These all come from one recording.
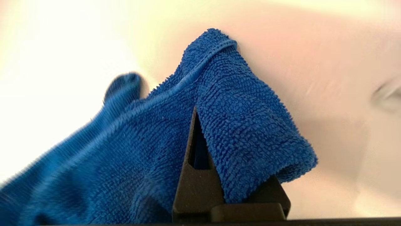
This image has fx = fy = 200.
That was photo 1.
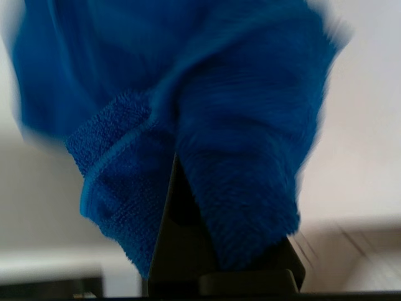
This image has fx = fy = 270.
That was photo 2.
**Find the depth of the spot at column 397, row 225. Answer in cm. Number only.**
27.5

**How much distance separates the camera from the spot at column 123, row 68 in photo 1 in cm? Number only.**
18.6

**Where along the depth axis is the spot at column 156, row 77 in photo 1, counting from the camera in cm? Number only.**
18.2

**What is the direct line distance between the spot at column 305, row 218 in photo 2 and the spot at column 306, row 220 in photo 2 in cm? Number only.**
0.3

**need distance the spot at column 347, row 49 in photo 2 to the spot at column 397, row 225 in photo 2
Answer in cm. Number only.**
19.3

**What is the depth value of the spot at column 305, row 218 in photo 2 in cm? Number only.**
25.6

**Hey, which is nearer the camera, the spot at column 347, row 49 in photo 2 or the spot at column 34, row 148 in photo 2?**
spot at column 347, row 49 in photo 2

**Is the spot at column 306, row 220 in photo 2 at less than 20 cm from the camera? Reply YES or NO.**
NO

